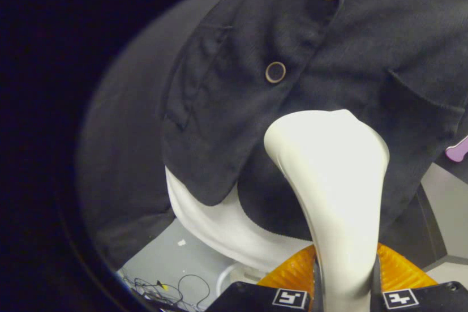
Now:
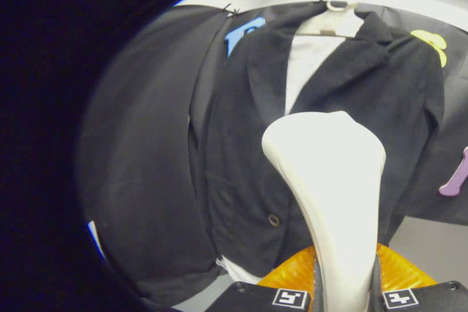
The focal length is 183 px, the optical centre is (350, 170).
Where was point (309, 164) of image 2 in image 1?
moved
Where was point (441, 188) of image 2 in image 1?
[449, 149]
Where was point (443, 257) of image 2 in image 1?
[466, 212]
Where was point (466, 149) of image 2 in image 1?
out of view
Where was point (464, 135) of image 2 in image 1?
out of view
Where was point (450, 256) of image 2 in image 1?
out of view
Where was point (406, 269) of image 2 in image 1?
on the gripper
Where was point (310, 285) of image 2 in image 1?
on the gripper
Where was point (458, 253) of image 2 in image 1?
out of view
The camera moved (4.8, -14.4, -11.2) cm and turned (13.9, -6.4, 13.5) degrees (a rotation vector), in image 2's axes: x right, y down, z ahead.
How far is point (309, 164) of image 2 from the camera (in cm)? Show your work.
Match in image 1: it moved, so can't triangulate
Depth by eye ≈ 11.4 cm
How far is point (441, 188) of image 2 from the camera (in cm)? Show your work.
Match in image 1: (449, 149)
Lens distortion: too large to triangulate
Depth by eye ≈ 78.8 cm
